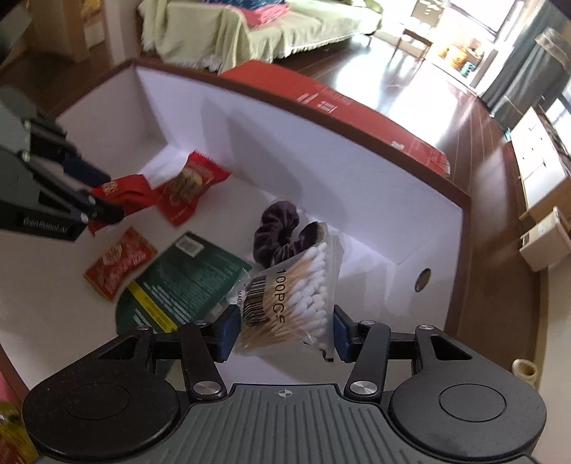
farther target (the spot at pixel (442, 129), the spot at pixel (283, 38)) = spot at pixel (442, 129)
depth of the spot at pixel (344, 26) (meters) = 1.73
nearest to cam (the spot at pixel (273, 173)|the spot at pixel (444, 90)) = spot at pixel (273, 173)
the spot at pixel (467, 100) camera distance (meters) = 2.30
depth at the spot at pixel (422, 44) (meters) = 2.50
